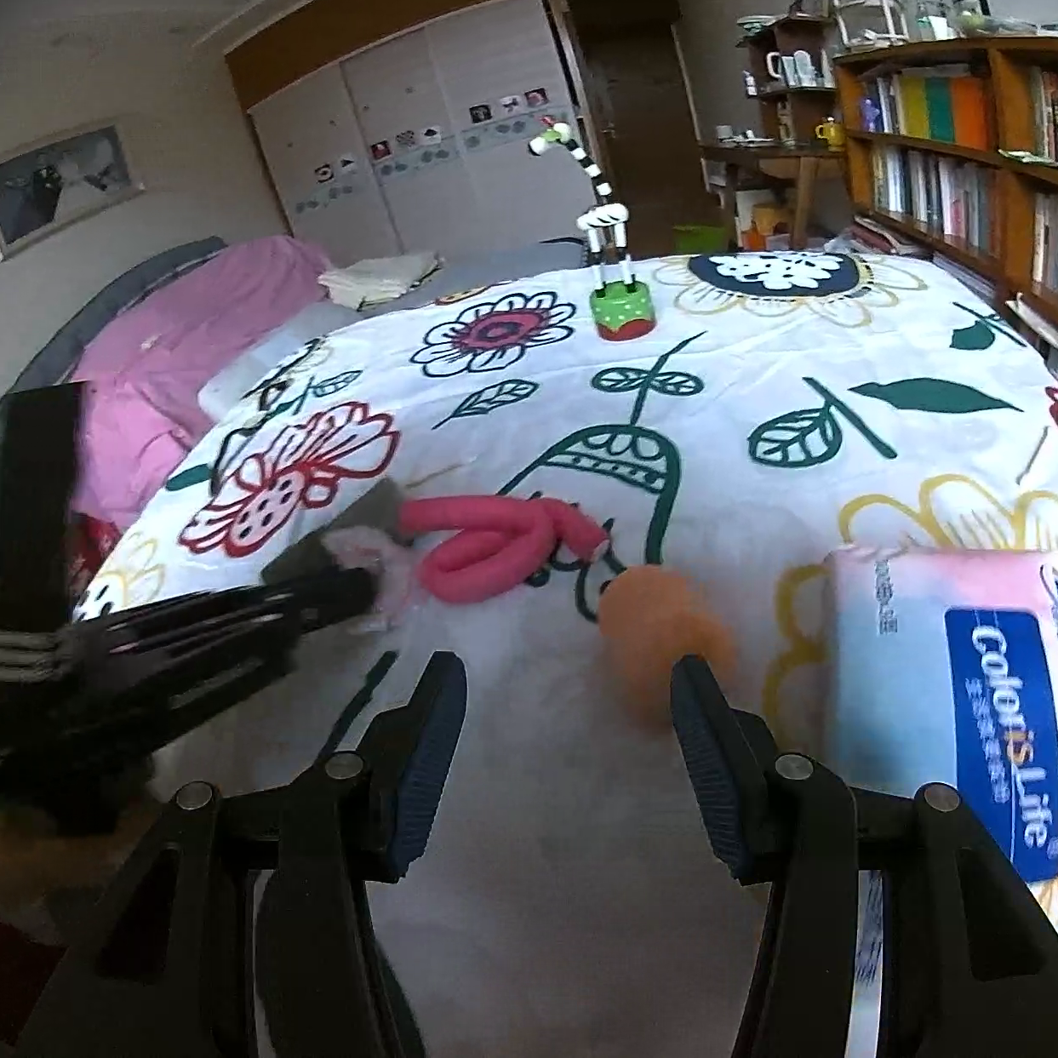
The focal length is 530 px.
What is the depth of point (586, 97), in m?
2.52
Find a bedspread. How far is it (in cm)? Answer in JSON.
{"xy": [802, 406], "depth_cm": 25.8}
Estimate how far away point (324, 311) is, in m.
1.63
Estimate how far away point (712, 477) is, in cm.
23.6
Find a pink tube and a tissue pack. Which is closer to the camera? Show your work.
Pink tube: at (504, 540), depth: about 22.2 cm
Tissue pack: at (968, 675), depth: about 9.4 cm
Depths: 9.4 < 22.2
Answer: tissue pack
